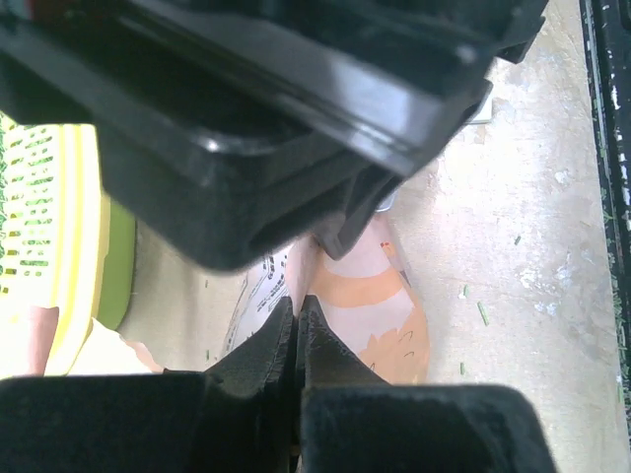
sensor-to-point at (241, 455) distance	0.048 m
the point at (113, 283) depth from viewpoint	0.280 m
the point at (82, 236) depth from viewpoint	0.238 m
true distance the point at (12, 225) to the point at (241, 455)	0.276 m
